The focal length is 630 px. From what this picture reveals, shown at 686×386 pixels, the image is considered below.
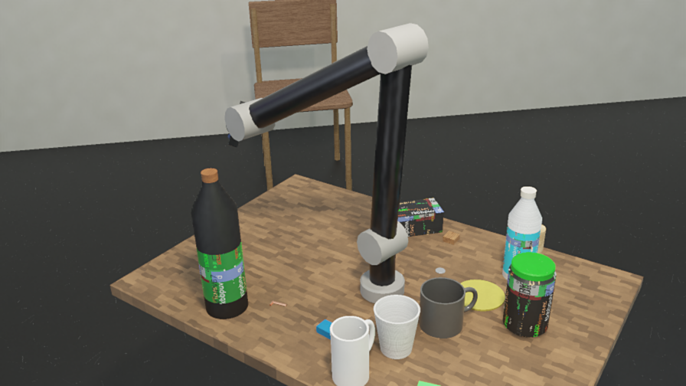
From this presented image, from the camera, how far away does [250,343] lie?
1.219 m

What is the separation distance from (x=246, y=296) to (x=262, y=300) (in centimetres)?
4.8

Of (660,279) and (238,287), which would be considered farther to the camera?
(660,279)

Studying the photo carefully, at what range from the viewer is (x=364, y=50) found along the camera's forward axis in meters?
1.100

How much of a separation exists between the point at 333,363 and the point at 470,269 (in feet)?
1.493

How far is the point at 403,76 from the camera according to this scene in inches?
42.73

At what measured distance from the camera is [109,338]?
7.122 ft

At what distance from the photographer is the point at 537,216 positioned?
51.40 inches

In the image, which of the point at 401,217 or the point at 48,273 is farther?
the point at 48,273

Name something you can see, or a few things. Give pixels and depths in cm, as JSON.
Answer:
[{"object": "mug", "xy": [443, 314], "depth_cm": 119.2}, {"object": "jar", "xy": [529, 294], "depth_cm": 116.4}, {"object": "bottle", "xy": [522, 228], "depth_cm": 130.7}, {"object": "coaster", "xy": [486, 295], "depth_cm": 132.9}]

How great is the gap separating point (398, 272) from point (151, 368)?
3.527ft

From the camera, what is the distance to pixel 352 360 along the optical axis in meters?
1.076

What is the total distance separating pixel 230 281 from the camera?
1.249 m

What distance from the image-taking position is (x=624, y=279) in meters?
1.375

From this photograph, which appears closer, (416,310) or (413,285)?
(416,310)

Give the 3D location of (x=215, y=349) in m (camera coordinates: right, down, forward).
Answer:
(-0.424, 0.520, 2.107)

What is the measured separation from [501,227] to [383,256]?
161.9cm

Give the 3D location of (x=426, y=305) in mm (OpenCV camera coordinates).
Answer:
(158, 215, 1204)
